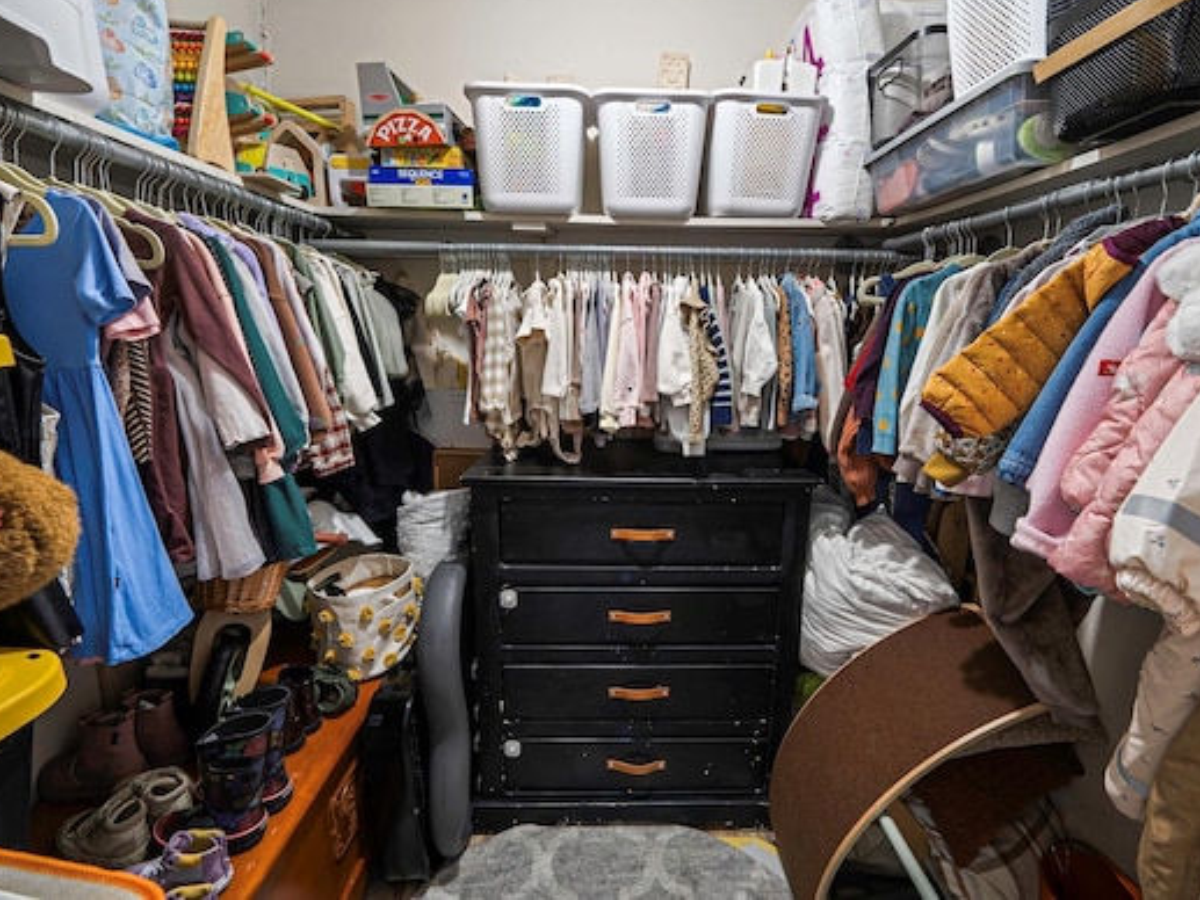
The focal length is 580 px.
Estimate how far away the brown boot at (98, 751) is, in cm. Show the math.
Edge pixels: (36, 793), (136, 729)
Real size ≈ 23.7 cm
Apparent size = sqrt((136 - 36)^2 + (793 - 729)^2) = 119 px
Distance = focal length * real size / apparent size = 580 * 23.7 / 119 = 115.5 cm
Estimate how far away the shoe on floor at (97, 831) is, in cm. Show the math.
Edge pixels: (56, 837), (149, 837)
Real size ≈ 16.1 cm
Apparent size = 149 - 56 = 93 px
Distance = focal length * real size / apparent size = 580 * 16.1 / 93 = 100.4 cm
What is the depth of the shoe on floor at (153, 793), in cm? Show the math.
Edge pixels: (113, 798), (186, 770)
Real size ≈ 14.7 cm
Apparent size = sqrt((186 - 113)^2 + (798 - 770)^2) = 78 px
Distance = focal length * real size / apparent size = 580 * 14.7 / 78 = 109.3 cm
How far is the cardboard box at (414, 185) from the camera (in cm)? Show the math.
Edge pixels: (365, 186), (476, 190)
Real size ≈ 31.6 cm
Apparent size = sqrt((476 - 365)^2 + (190 - 186)^2) = 111 px
Distance = focal length * real size / apparent size = 580 * 31.6 / 111 = 165.1 cm
